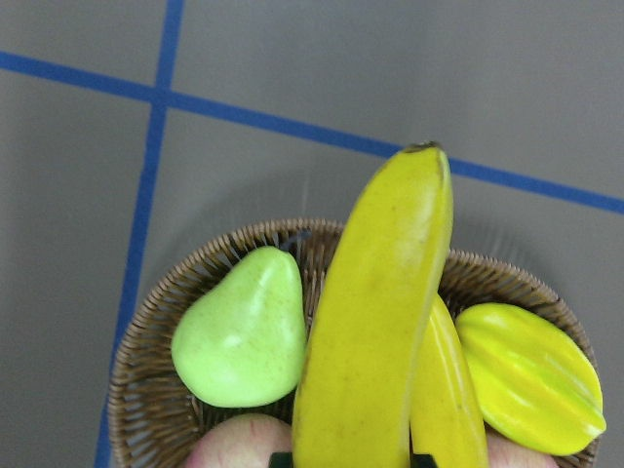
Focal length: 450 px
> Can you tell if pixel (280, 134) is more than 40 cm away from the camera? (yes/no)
no
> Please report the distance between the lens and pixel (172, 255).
30.4 cm
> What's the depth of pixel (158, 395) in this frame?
27.5 cm
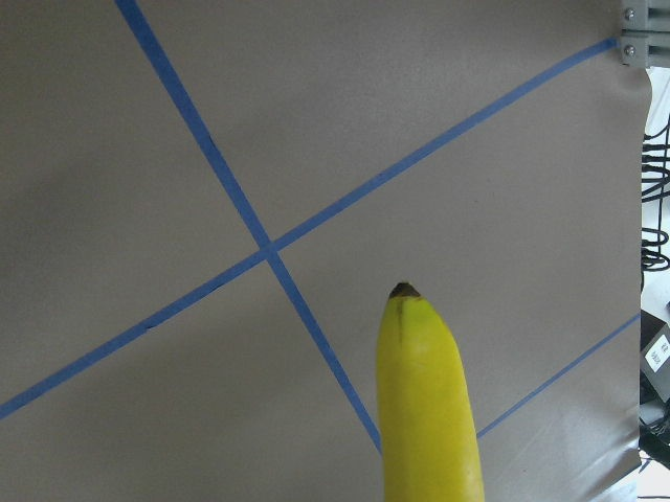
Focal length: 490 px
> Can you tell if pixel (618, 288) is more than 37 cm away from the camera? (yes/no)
yes
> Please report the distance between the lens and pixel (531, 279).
52.8 cm
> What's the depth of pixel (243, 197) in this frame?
34.3 cm
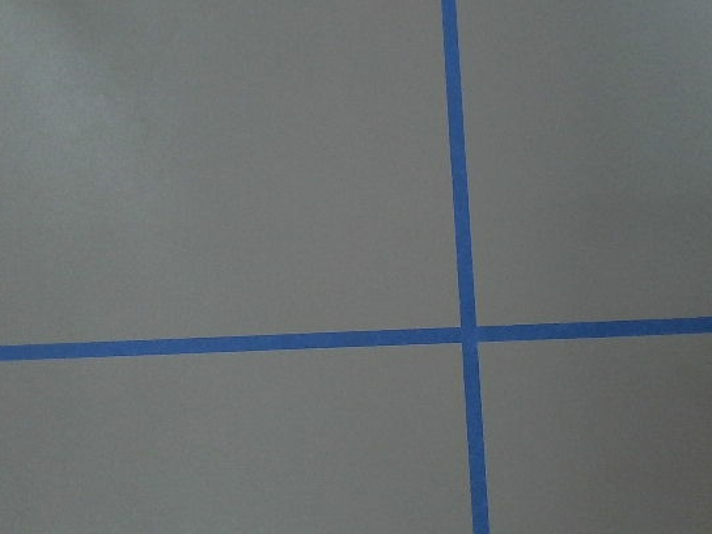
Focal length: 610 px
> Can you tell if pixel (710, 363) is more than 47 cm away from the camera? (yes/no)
no
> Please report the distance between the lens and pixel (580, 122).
39.9 cm
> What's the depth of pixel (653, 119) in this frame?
39.5 cm
